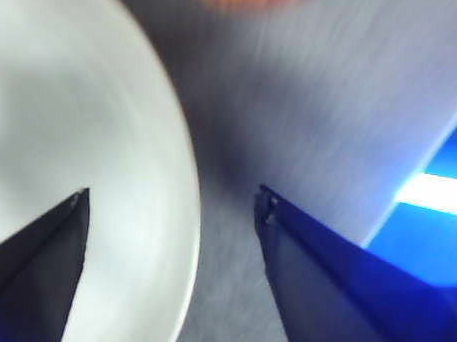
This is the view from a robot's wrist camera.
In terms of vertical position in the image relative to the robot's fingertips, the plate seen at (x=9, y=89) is further up.
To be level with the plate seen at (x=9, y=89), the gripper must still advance 5.6 centimeters.
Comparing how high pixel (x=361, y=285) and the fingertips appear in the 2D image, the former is lower.
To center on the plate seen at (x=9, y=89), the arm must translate left.
